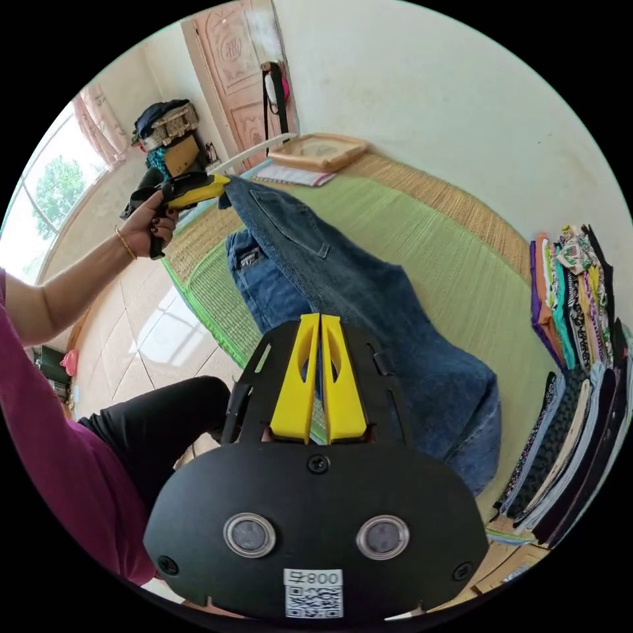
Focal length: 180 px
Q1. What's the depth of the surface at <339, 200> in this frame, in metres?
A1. roughly 0.542 metres

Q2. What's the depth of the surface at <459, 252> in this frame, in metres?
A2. roughly 0.439 metres

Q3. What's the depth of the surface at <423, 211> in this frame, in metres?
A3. roughly 0.506 metres

